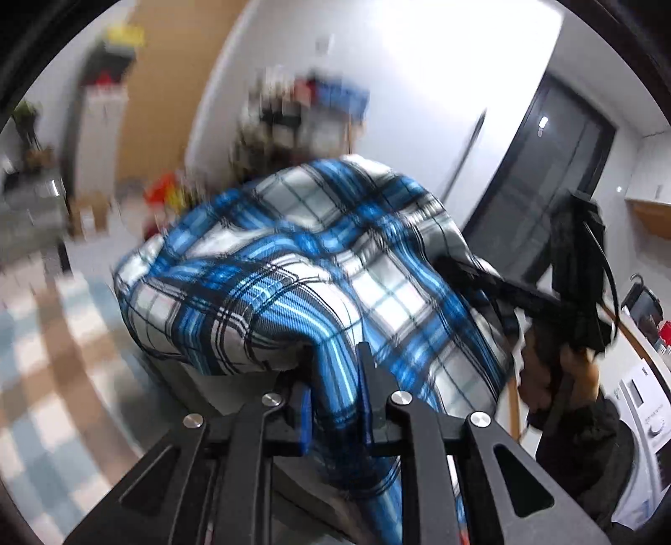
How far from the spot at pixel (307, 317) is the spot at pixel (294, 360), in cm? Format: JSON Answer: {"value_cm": 1.9}
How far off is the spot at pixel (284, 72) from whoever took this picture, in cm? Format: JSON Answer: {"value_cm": 104.6}
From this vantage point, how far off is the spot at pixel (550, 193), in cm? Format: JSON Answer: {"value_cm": 120.1}
